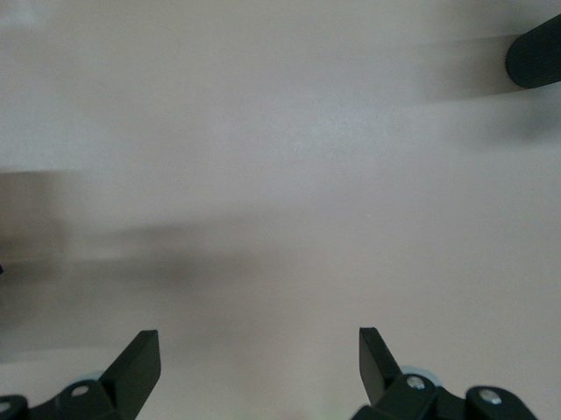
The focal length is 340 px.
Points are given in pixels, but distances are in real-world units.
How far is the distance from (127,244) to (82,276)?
11.3 cm

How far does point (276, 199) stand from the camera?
63.0cm

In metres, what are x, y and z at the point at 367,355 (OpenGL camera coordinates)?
(0.036, -0.061, -0.143)

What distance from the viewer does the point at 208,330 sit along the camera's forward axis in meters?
0.67

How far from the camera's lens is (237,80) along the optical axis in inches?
23.65

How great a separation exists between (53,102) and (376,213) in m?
0.62

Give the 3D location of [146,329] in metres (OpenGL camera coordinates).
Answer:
(-0.269, -0.235, -0.669)

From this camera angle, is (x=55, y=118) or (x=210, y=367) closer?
(x=55, y=118)

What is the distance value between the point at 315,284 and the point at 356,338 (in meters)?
0.14

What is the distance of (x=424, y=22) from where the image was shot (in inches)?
22.99

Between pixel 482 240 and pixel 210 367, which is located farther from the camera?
pixel 210 367

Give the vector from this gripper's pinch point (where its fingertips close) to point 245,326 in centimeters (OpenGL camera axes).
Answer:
(-6.2, -16.8, -50.2)

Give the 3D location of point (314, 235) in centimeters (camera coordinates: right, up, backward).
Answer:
(5.9, -4.6, -63.9)

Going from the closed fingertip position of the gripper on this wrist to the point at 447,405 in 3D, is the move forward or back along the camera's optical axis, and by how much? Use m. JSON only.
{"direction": "back", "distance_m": 0.063}

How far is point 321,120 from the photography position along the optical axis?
609 mm

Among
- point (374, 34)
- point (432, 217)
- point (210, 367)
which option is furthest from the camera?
point (210, 367)

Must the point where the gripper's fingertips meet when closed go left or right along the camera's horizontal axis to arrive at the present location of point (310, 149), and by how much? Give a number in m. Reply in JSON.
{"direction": "right", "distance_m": 0.062}

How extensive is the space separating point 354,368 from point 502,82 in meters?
0.60

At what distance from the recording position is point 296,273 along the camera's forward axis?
2.131 feet

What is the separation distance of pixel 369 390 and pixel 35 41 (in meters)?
0.76

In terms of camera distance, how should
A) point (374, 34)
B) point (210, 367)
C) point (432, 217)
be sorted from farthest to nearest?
point (210, 367) → point (432, 217) → point (374, 34)

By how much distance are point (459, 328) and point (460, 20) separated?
57.0 centimetres

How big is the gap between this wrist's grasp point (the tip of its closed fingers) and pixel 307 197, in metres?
0.48

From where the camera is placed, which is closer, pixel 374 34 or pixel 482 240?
pixel 374 34

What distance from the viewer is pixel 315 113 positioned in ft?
1.99

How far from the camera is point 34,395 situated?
2.269 feet

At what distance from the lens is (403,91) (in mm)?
601
